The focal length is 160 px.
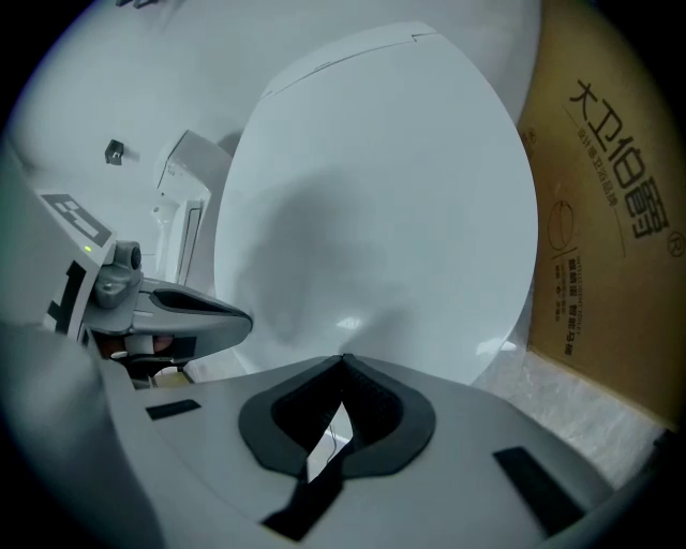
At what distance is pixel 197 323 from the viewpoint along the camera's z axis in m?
0.086

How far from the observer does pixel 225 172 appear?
21.57 inches

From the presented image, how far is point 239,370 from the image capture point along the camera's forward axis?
87.2cm

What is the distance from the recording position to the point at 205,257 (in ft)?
1.831

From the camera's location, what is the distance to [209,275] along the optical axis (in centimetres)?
60.3

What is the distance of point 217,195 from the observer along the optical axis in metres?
0.538

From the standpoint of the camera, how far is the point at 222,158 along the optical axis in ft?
1.695

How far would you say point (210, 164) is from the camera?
1.571 feet

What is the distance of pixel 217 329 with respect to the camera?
9.7 cm
